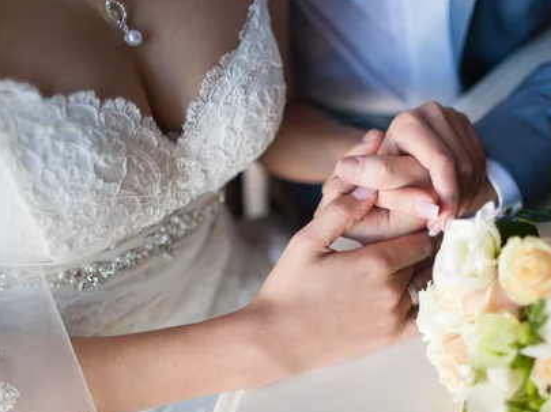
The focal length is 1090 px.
Operator: which is deeper the shirt cuff or the spot at column 56, row 72
Tell me briefly.
Robot: The more distant is the shirt cuff.
Operator: Given the spot at column 134, row 264 and the spot at column 6, row 52, return the one closer to the camera. Tell me briefly.
Robot: The spot at column 6, row 52.
Operator: Distance of the rhinestone belt at pixel column 139, row 253 from the lens? A rough figure will do. Tell me briefly.
Robot: That's 85 cm.
Operator: What distance separates the spot at column 170, row 94 from the camera? A rough figure will do. Tell me briefly.
Robot: That's 80 cm.
Operator: Quick check: how far is the shirt cuff at pixel column 504, row 185 from the rhinestone belt at pixel column 139, row 253? A rough figure will do. Tell me briefly.
Robot: They're about 29 cm apart.
Operator: For the log: distance between the spot at column 134, row 264 and the spot at column 170, row 94? A rough figure will do. Tell me briefly.
Robot: Close to 14 cm.
